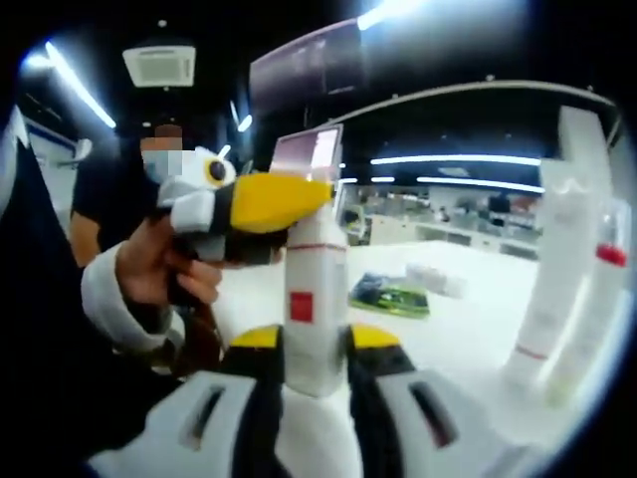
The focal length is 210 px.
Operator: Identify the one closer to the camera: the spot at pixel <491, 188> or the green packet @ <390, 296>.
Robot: green packet @ <390, 296>
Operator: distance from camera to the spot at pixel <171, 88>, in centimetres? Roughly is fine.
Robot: 199
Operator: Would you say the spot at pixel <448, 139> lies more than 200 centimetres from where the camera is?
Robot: yes
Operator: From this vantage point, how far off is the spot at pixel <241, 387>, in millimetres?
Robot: 51
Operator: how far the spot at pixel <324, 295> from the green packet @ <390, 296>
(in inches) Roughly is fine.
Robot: 9
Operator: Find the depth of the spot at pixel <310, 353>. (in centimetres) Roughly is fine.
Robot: 9
